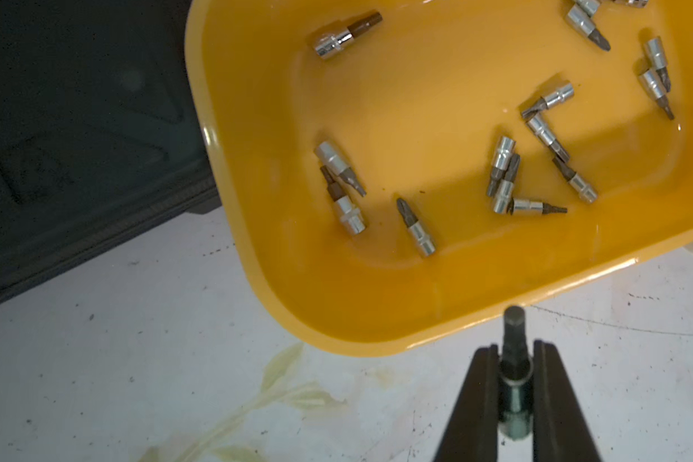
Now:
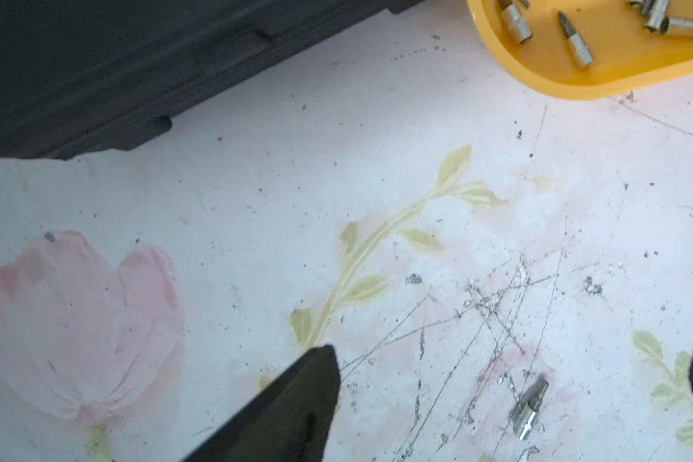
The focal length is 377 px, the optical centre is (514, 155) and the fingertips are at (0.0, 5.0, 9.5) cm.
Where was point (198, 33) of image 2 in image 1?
out of view
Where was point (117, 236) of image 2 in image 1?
out of view
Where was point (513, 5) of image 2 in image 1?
[346, 196]
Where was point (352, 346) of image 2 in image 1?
out of view
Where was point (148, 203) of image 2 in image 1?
out of view
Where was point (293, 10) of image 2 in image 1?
[27, 266]
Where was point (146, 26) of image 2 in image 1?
out of view
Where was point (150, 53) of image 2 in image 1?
out of view
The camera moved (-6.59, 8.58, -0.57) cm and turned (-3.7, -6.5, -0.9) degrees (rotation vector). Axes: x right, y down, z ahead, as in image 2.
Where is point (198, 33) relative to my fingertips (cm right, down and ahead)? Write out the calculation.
Same point in image 1: out of view, so can't triangulate
Estimated depth ~ 15.6 cm
Right of the camera ~ -13.1 cm
Down from the camera ~ -4.7 cm
From the fingertips = (right, down, depth) - fingertips = (-13.1, -4.7, 15.6) - (0.0, 5.0, 9.5) = (-13.1, -9.7, 6.1) cm
Between the fingers? no
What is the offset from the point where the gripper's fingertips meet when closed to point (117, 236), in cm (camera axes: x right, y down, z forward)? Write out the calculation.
Same point in image 1: out of view, so can't triangulate
Estimated depth ~ 21.6 cm
Right of the camera ~ -22.8 cm
Down from the camera ~ 4.4 cm
From the fingertips = (right, down, depth) - fingertips = (-22.8, 4.4, 21.6) - (0.0, 5.0, 9.5) = (-22.8, -0.6, 12.1) cm
Between the fingers? no
